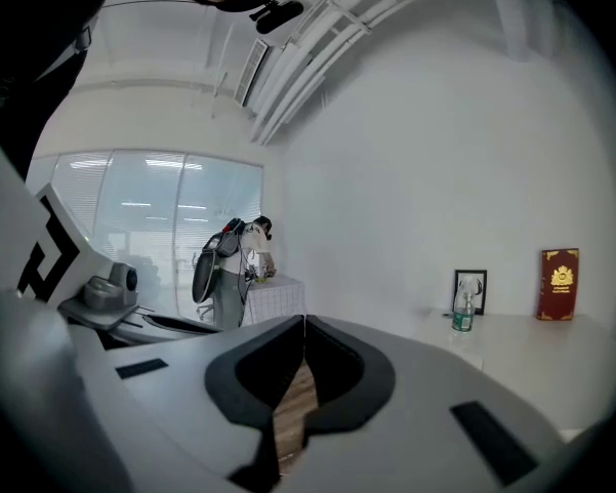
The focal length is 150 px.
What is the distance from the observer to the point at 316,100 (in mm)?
1491

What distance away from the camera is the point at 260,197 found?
2.128 meters

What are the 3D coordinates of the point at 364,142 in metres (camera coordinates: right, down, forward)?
(0.422, -0.772, 0.990)

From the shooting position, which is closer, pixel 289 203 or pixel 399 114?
pixel 399 114

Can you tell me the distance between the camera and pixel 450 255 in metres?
0.592

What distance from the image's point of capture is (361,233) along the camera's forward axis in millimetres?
1054

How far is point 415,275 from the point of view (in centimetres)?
74.2

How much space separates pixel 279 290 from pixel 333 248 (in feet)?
2.284

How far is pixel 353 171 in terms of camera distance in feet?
3.601

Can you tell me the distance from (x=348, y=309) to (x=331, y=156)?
1.329 m

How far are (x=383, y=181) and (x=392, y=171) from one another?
0.271 ft

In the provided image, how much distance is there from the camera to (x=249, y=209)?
6.802 ft

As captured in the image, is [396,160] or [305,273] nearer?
[396,160]

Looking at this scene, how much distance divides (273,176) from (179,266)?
5.898ft

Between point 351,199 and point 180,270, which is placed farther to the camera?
point 180,270

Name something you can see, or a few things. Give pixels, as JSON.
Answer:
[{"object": "table", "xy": [522, 341]}]

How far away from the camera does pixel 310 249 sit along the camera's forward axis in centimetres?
157.2

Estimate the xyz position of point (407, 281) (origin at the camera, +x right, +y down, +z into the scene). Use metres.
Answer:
(0.560, 0.198, 0.777)
